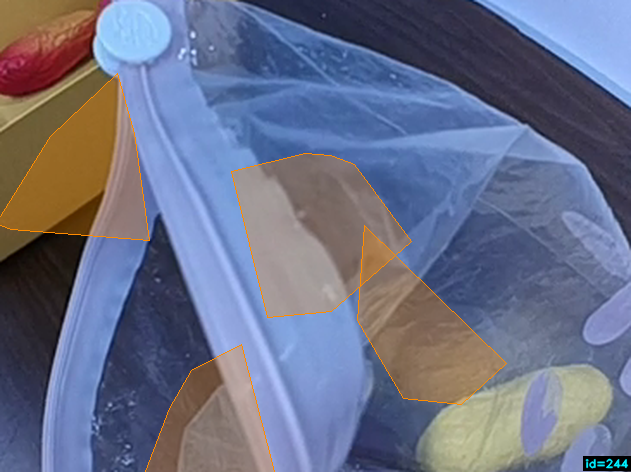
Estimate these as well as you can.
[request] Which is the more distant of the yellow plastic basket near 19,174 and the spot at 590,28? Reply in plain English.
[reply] That's the spot at 590,28.
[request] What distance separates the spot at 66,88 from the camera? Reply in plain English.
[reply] Close to 31.0 cm.
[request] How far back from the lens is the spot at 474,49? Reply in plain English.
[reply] Looks like 49.5 cm.
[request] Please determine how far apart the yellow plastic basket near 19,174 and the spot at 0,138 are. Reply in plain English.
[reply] Straight line: 3.7 cm.
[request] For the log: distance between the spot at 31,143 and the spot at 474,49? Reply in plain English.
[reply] It comes to 37.8 cm.
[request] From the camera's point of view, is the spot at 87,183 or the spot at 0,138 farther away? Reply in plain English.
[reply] The spot at 87,183, it's more distant.
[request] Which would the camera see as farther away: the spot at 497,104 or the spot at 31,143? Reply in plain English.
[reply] The more distant is the spot at 497,104.
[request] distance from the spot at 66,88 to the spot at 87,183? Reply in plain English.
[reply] About 9.1 cm.
